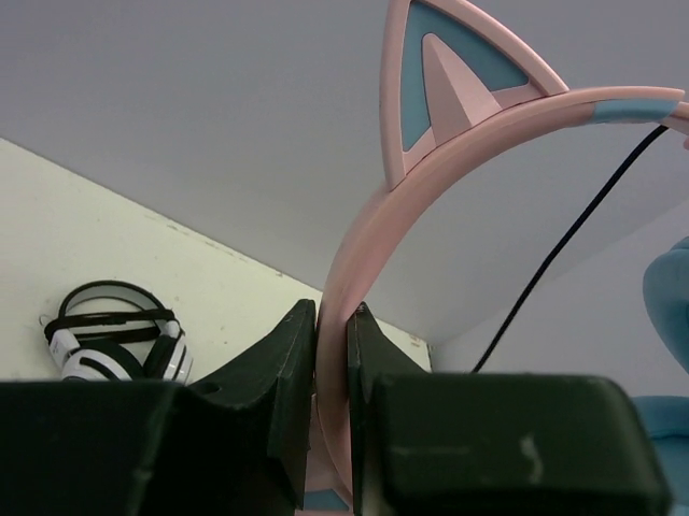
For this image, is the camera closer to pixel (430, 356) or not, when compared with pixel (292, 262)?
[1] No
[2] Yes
1
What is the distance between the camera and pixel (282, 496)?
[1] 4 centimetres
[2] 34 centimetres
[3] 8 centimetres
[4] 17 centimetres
3
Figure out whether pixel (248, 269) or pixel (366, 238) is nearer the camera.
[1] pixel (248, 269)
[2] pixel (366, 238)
2
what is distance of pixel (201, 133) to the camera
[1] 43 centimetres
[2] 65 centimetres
2
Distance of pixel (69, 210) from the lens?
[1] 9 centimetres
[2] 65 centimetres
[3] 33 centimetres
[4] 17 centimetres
2
